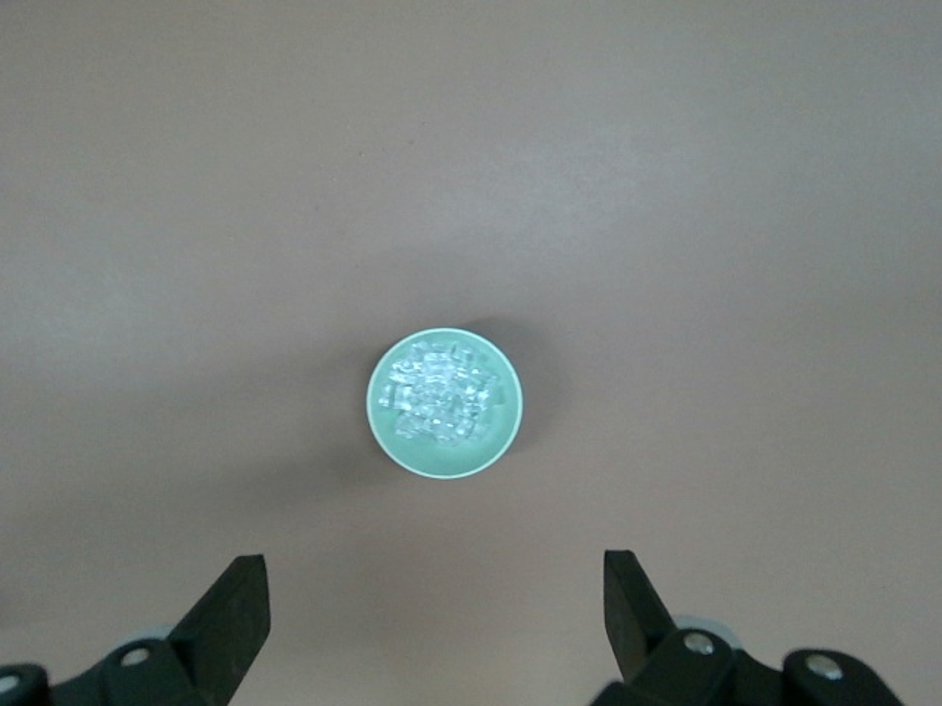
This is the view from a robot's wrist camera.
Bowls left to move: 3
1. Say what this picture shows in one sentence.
A robot gripper's view of a small, round, pale green bowl of clear pieces on a plain, light-coloured surface.
2. tool tip to the point near (440, 396), distance please
In cm, please.
35.7 centimeters
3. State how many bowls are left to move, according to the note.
3 bowls
4. How far forward until the jaws are level with the bowl near (387, 431)? In cm, please.
34.8 centimeters
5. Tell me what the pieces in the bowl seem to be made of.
Clear plastic, glass or ice
6. For alignment with the bowl near (387, 431), what lateral step should the arm take? In cm, please.
left: 6.4 centimeters
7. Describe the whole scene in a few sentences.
A small mint-green bowl holding a pile of clear, shiny pieces sits on a plain greyish-beige surface. Two black gripper fingers reach in from the bottom left and bottom right, with nothing between them. The rest of the surface is bare apart from soft shadows and reflections.
